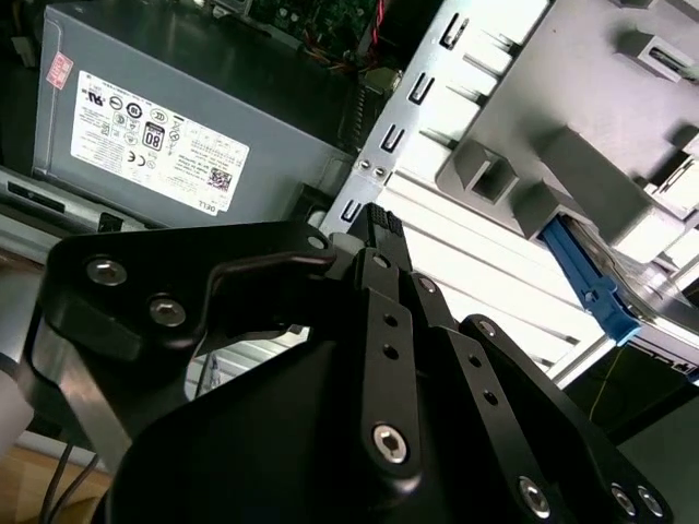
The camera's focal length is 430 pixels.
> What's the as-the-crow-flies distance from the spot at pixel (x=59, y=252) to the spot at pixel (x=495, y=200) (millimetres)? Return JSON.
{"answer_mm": 304}
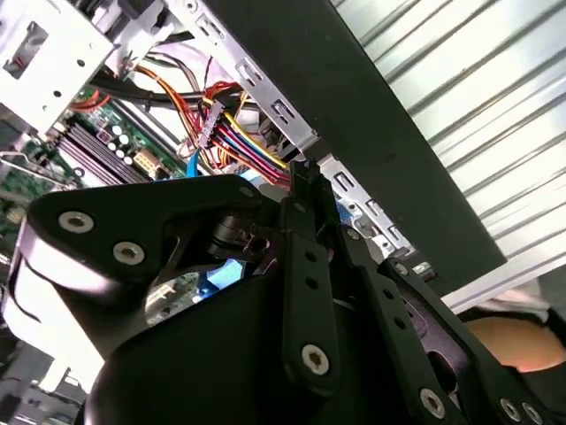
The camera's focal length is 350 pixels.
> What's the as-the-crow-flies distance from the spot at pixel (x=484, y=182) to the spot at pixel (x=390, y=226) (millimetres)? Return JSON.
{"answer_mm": 243}
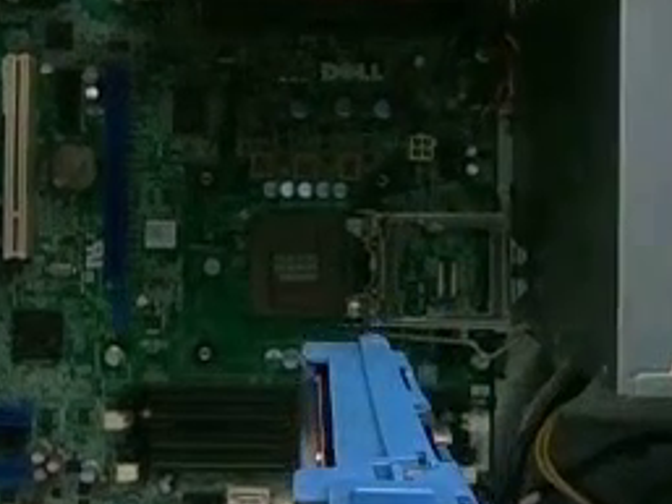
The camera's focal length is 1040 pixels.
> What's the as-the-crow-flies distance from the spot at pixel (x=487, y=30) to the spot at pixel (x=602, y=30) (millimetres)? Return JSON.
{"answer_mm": 125}
